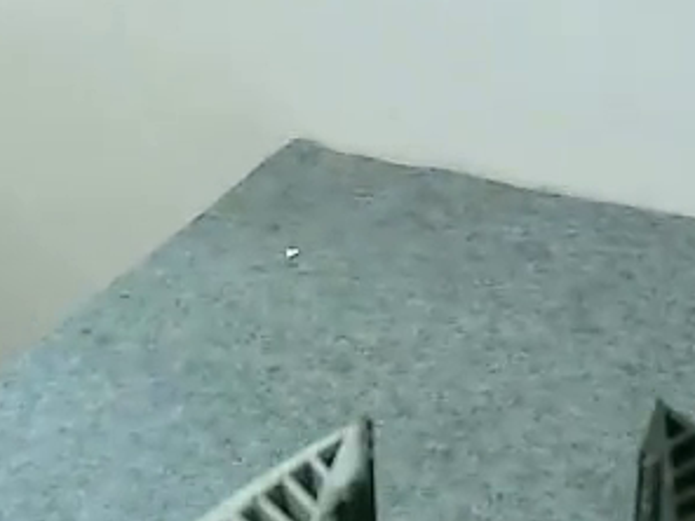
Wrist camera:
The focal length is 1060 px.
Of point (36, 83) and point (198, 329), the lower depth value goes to point (198, 329).
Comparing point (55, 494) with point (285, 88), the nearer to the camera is point (55, 494).
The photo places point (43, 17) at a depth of 751 mm.
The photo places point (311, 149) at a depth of 669 mm.
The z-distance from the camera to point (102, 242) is 869 mm.
